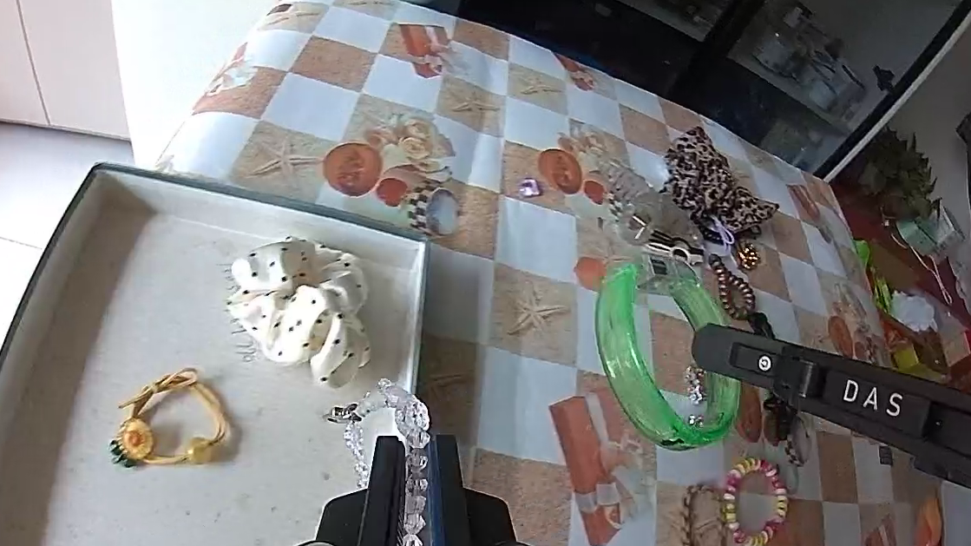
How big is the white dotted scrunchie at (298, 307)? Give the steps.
Actual size ≈ 6.7 cm
Edges: (294, 365), (308, 239)
Size in pixels = sqrt((308 - 294)^2 + (365 - 239)^2) = 127 px
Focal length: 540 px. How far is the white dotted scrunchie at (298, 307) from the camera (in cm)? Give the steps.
Distance from the camera = focal length * actual size / size in pixels = 540 * 6.7 / 127 = 28.5 cm
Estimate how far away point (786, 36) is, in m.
0.764
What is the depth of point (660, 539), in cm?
28.9
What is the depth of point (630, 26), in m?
0.842
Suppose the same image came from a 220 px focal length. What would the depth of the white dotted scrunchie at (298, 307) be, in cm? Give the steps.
Distance from the camera = focal length * actual size / size in pixels = 220 * 6.7 / 127 = 11.6 cm
